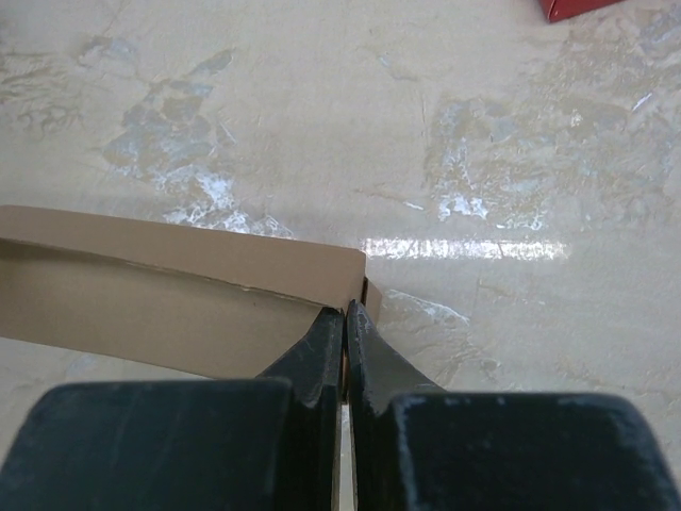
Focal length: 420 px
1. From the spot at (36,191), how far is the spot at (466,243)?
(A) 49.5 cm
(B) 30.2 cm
(B)
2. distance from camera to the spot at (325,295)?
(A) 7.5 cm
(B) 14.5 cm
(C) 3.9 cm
(B)
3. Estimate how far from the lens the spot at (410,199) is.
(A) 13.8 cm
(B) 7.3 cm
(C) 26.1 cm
(C)
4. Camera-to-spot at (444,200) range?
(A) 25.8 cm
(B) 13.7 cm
(A)
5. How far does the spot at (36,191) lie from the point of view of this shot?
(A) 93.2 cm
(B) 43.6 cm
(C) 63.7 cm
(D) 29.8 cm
(D)
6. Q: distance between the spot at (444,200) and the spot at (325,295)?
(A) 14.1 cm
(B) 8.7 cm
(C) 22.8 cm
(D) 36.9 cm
(A)
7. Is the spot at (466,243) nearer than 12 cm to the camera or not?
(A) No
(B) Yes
(A)
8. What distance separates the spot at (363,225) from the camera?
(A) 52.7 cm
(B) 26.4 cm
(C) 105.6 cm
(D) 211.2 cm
(B)
